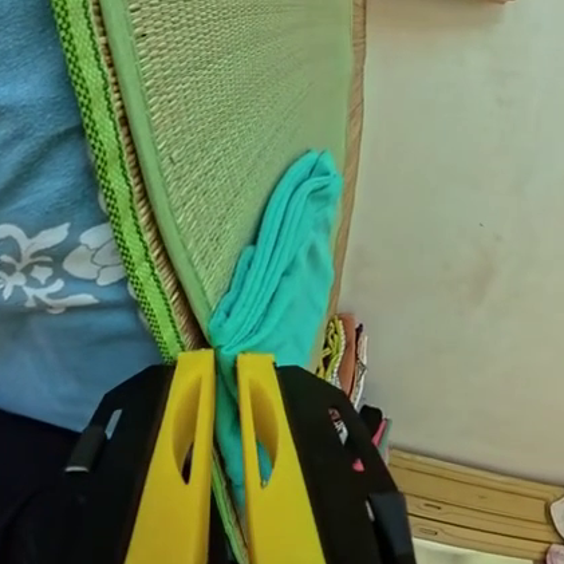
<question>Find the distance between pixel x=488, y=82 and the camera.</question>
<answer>Around 103.6 centimeters.</answer>
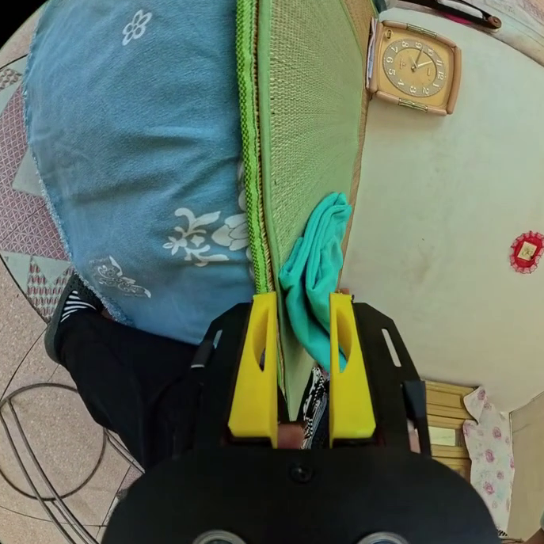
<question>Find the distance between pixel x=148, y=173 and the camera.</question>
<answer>Around 16.3 centimeters.</answer>
